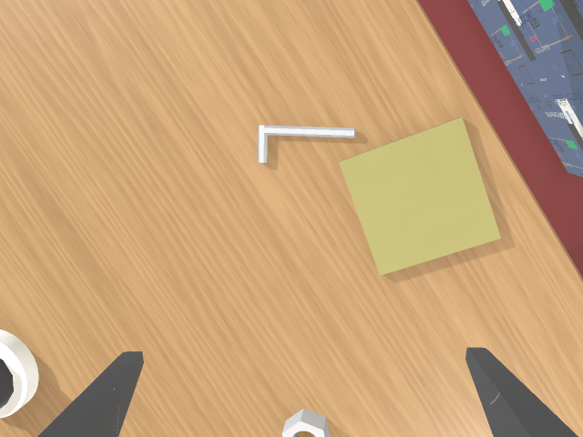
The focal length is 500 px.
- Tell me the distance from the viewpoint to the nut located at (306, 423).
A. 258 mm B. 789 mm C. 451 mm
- C
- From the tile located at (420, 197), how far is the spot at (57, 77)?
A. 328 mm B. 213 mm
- A
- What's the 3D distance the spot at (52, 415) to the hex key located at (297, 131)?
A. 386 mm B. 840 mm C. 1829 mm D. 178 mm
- A
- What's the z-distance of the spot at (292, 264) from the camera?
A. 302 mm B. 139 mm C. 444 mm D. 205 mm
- C
